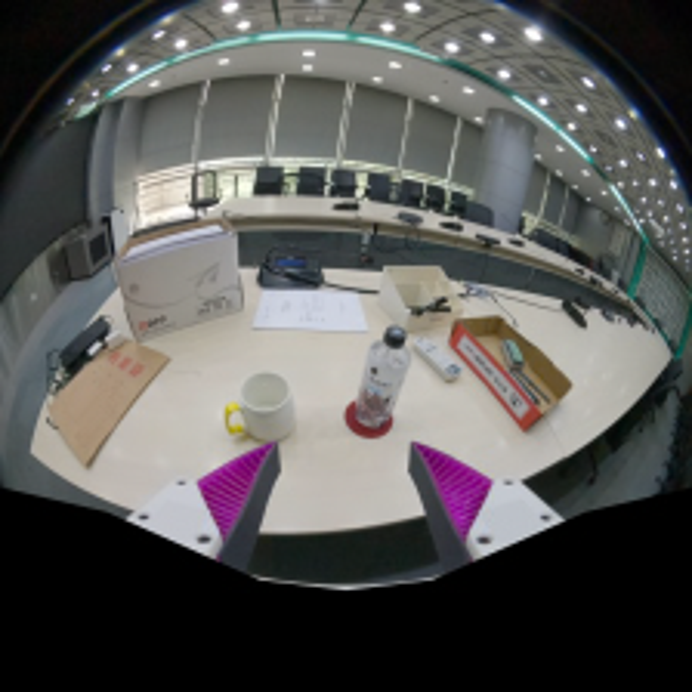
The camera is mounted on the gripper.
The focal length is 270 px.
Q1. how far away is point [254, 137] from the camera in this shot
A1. About 347.4 centimeters

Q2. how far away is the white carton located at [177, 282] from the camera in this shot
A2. About 53.1 centimeters

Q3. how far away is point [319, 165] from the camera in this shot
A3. About 420.7 centimeters

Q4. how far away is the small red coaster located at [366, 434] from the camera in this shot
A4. About 45.5 centimeters

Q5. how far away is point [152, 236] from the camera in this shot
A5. About 57.2 centimeters

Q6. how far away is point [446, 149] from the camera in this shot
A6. About 448.5 centimeters

